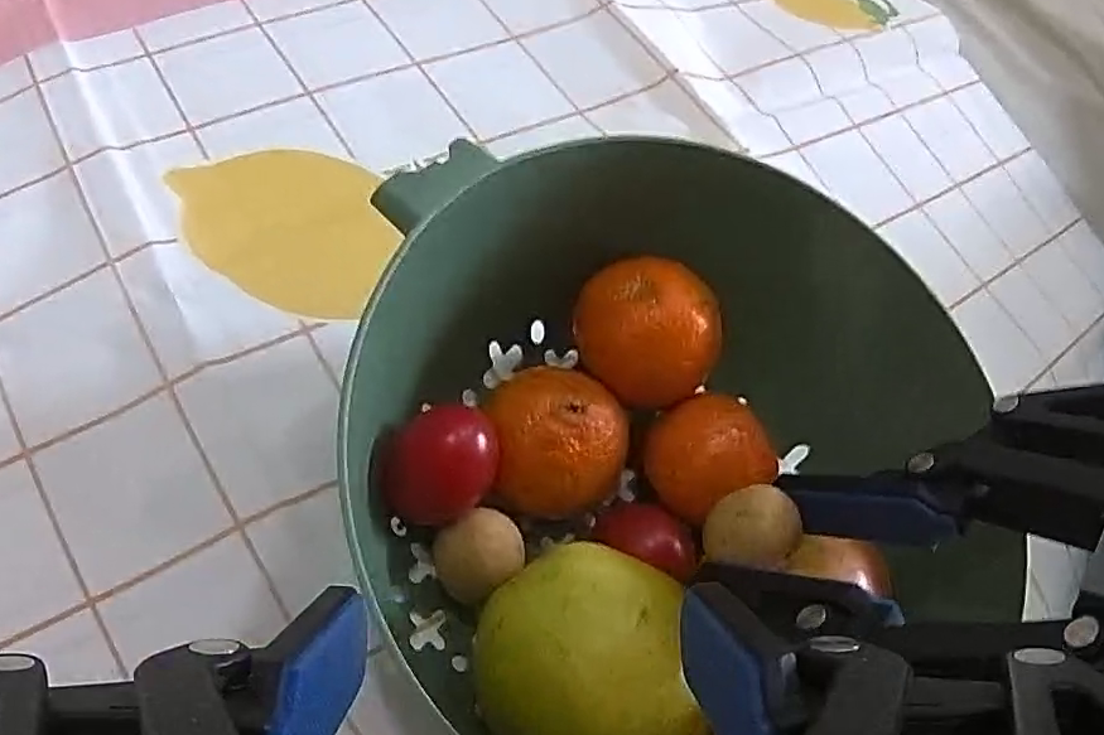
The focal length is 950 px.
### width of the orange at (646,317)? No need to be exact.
~5 centimeters

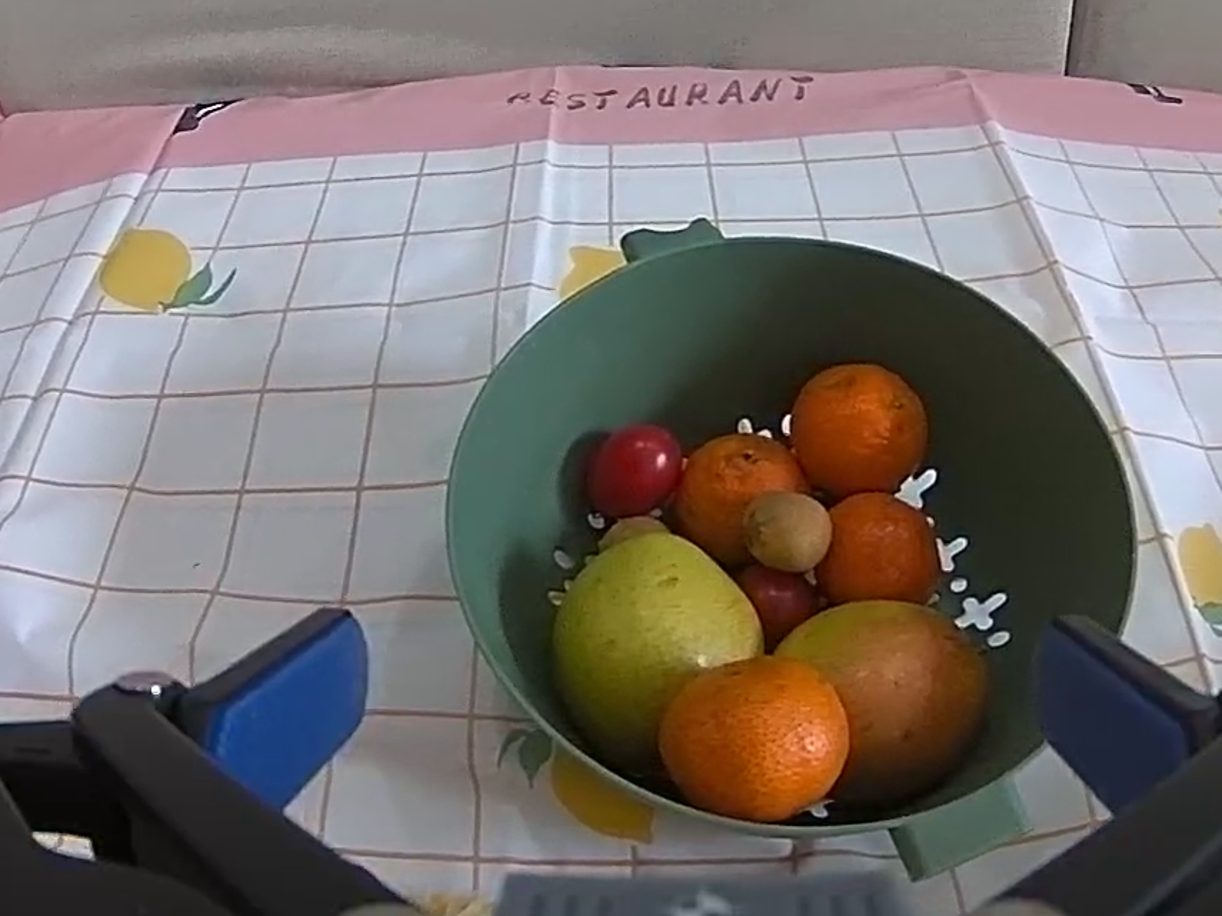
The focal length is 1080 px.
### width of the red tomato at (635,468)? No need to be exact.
~3 centimeters

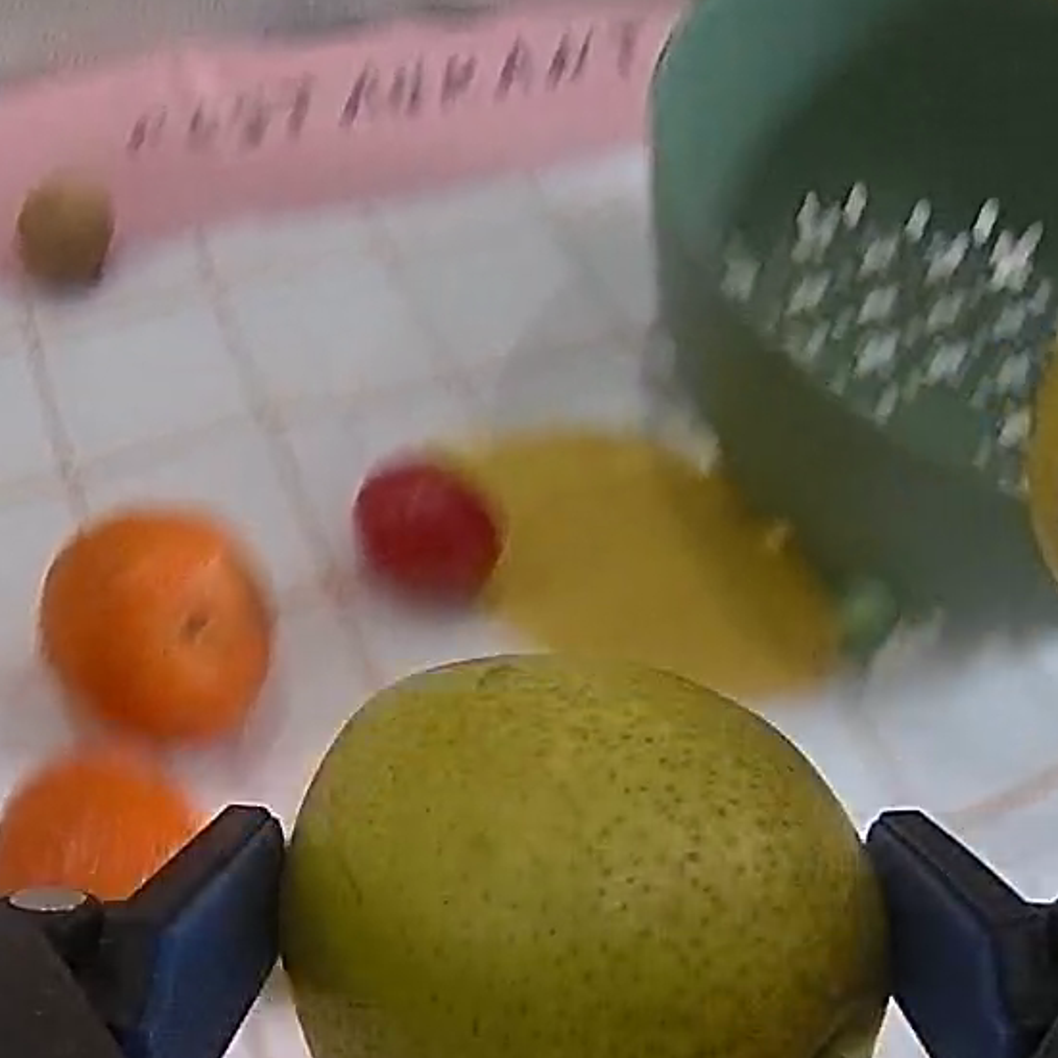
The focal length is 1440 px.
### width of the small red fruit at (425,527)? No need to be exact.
~3 centimeters

